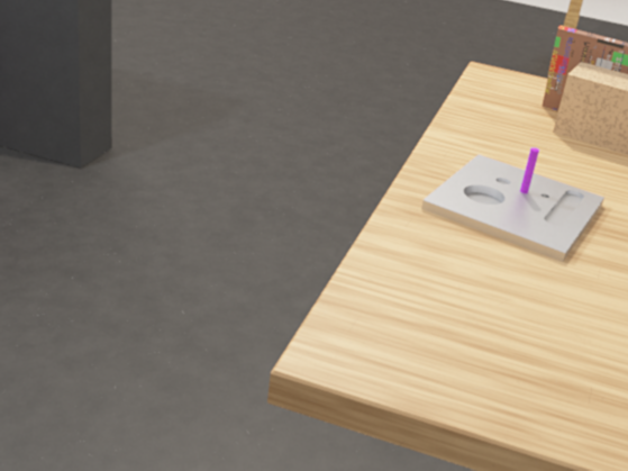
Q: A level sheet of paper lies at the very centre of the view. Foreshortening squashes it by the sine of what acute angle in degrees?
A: 30
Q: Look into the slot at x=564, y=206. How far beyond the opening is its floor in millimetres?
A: 5
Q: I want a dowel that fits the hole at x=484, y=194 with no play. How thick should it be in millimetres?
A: 42
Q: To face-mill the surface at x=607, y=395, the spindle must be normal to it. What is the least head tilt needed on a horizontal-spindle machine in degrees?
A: 90
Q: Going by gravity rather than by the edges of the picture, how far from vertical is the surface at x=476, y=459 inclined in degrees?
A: 0
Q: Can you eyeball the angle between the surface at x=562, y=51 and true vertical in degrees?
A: 11
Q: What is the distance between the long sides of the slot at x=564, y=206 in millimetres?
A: 19
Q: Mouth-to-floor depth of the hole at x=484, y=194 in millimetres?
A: 9
